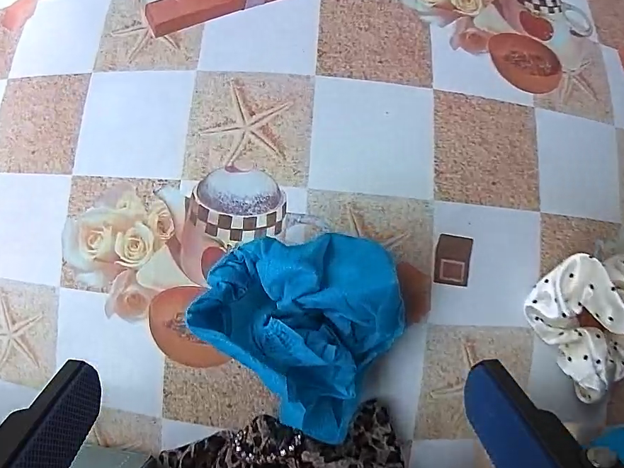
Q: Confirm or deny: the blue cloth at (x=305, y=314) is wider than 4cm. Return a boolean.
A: True
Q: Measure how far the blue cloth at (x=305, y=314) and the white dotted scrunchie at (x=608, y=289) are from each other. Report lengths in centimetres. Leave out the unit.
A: 14.7
